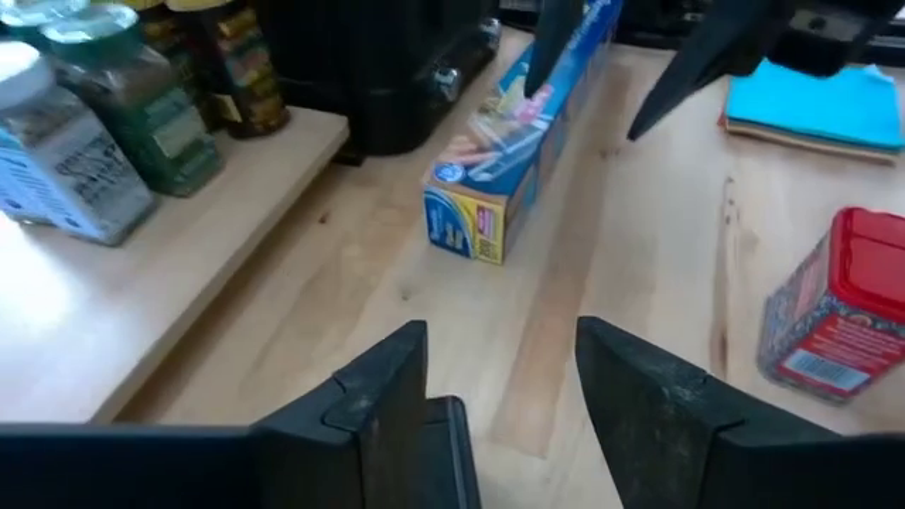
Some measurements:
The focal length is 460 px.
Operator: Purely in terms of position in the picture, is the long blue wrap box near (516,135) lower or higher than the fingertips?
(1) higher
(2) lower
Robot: 1
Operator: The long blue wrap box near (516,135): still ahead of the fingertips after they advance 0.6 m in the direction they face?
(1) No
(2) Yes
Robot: 1
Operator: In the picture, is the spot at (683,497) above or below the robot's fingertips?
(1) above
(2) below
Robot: 2
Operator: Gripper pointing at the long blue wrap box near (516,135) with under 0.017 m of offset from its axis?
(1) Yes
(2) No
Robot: 2
